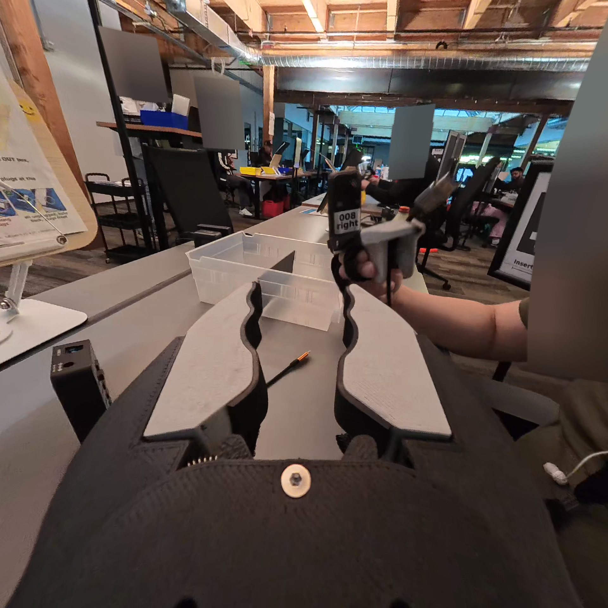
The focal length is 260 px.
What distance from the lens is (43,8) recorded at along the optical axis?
3.323 m

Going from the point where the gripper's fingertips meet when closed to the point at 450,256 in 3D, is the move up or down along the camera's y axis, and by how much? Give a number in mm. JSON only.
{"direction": "up", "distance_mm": 649}

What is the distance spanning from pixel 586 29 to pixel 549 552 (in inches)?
269.93

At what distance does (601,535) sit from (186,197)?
1.273m

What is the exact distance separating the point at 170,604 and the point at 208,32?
5.944 meters

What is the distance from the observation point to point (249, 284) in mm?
123

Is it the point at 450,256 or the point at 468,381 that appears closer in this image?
the point at 468,381

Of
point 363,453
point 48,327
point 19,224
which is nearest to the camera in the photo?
point 363,453

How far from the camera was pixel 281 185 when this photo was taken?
485.6cm

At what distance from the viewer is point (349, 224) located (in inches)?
14.14

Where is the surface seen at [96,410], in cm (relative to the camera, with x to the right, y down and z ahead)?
(-17.4, 9.0, 21.4)

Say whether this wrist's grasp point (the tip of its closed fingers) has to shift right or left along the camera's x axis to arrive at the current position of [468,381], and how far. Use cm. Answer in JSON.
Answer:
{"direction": "right", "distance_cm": 34.4}

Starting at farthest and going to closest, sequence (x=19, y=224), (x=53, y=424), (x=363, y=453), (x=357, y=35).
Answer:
(x=357, y=35) → (x=19, y=224) → (x=53, y=424) → (x=363, y=453)

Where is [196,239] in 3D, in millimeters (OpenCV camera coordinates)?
(-319, -192, 755)

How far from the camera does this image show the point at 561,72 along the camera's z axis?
14.291ft

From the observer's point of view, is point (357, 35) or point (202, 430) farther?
point (357, 35)

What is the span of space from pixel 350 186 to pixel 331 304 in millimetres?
180

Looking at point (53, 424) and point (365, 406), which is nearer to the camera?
point (365, 406)

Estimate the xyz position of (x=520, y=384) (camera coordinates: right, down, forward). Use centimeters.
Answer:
(120.5, 45.0, 142.0)

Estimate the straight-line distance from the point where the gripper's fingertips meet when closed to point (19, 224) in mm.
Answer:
411

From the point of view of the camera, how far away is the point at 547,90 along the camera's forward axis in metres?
4.512

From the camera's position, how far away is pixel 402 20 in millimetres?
4364

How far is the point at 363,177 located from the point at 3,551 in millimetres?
2362

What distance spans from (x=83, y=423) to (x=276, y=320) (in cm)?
30.3

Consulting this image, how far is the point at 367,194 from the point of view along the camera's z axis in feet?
7.146

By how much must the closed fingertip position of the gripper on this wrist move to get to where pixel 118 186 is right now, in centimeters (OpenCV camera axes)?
(-144.7, -91.0, 184.4)

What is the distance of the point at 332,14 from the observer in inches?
180.21
